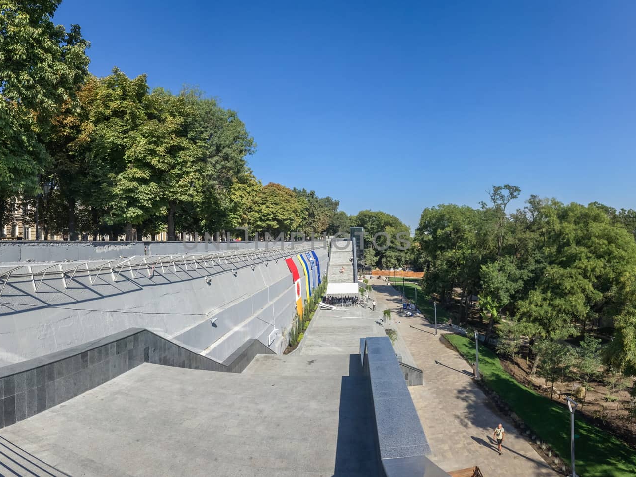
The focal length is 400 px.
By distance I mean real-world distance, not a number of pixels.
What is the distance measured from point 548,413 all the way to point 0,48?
27606 millimetres

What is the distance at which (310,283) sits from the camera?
135 ft

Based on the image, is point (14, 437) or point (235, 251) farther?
point (235, 251)

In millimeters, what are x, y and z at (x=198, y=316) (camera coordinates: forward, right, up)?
(13792, -4233, -2732)

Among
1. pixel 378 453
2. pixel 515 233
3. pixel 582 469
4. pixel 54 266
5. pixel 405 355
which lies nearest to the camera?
pixel 378 453

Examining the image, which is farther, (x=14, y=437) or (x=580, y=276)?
(x=580, y=276)

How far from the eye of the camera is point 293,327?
2785 centimetres

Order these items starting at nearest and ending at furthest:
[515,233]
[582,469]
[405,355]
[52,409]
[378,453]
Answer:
[378,453], [52,409], [582,469], [405,355], [515,233]

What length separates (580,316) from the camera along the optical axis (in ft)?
87.2

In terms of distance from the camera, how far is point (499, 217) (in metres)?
37.6

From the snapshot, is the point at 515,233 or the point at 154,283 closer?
the point at 154,283

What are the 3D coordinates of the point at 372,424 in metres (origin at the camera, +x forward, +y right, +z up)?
(6.93, 0.92, -3.20)

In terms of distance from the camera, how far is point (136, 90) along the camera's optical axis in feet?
77.5

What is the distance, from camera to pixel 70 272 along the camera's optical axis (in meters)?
9.15

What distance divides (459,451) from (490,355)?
50.0ft

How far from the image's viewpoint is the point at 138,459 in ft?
18.0

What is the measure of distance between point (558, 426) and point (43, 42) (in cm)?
2668

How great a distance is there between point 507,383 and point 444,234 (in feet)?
68.2

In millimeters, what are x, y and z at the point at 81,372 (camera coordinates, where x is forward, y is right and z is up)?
(7654, -4721, -2676)

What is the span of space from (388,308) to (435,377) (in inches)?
869

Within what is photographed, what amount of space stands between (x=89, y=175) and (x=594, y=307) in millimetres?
36844

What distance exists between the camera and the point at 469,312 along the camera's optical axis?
41.8 metres

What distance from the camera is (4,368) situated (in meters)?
6.42
